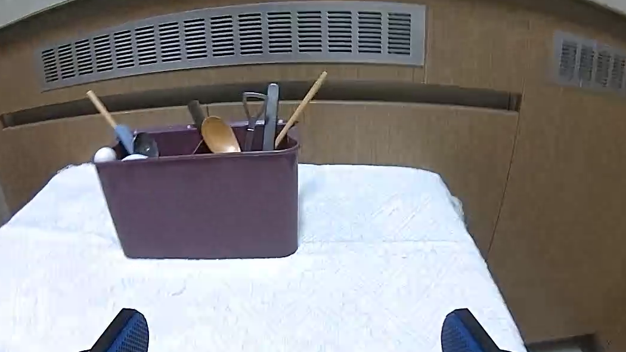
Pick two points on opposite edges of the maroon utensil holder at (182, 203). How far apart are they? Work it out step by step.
True size ≈ 12.8 cm
Edge pixels: (197, 130), (197, 258)
Size in the image = 258 - 130 = 128 px
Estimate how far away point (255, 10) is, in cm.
41.6
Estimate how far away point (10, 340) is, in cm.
23.5
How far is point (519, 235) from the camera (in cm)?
53.4
